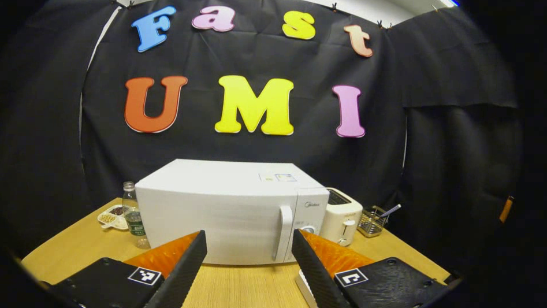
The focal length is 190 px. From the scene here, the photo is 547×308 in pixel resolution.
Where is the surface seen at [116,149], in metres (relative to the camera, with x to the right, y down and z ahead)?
(-0.689, -0.023, 0.598)

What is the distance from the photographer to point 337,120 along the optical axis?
82.1 cm

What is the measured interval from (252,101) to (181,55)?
43.2 centimetres

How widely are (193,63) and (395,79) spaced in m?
1.121

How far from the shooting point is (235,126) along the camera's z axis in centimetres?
76.5

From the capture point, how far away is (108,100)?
55.7 cm

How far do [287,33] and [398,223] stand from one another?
1339mm

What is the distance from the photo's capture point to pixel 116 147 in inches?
23.57

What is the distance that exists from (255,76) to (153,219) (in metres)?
0.744

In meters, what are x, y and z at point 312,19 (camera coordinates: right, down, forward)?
(0.251, -0.864, 0.774)

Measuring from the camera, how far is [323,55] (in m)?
0.809

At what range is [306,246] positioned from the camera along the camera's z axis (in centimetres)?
11.7

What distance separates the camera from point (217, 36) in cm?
68.9

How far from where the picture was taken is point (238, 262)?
35.5 cm

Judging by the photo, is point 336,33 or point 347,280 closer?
point 347,280

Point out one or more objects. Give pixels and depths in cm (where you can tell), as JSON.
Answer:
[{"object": "water bottle", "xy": [134, 219]}, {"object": "wooden table", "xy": [245, 305]}, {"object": "white toaster", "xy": [341, 219], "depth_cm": 43.2}, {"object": "small white ribbed block", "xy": [305, 288]}, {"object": "utensil", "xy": [372, 222], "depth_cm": 52.6}, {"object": "white microwave", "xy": [228, 213], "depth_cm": 32.2}]

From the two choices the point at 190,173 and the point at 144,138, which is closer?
the point at 190,173

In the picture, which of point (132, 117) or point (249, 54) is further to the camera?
point (249, 54)
